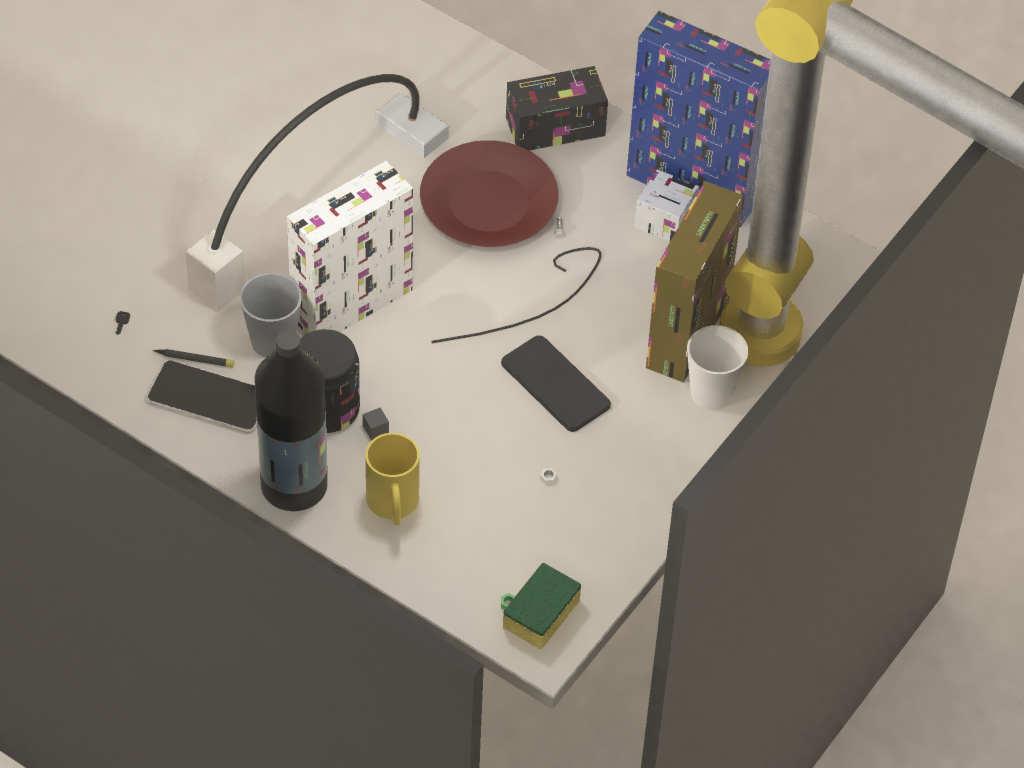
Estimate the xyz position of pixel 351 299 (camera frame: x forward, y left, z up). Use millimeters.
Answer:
(4398, 216, 114)

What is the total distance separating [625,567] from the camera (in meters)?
4.223

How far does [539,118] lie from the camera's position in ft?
15.056

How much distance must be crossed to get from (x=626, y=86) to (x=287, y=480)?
5.455 ft

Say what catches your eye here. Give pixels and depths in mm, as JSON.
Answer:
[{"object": "mug", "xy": [392, 476], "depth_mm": 4180}, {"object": "cup", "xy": [715, 365], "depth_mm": 4392}]

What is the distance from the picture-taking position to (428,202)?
4.555 meters

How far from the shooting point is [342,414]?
4307 mm

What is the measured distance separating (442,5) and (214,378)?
1560 millimetres

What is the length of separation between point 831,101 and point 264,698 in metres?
1.958

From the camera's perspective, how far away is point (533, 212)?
14.966ft

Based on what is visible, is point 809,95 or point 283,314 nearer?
point 809,95

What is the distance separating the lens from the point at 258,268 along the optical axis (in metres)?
4.499

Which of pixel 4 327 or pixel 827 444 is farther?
pixel 4 327

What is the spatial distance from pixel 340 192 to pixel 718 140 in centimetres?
53.6

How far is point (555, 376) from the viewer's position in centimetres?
439.3

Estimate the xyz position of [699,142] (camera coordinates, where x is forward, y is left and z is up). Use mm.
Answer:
(4479, -257, 331)

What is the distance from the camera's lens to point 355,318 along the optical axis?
443.8 cm

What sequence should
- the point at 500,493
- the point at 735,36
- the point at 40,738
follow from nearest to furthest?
1. the point at 500,493
2. the point at 40,738
3. the point at 735,36
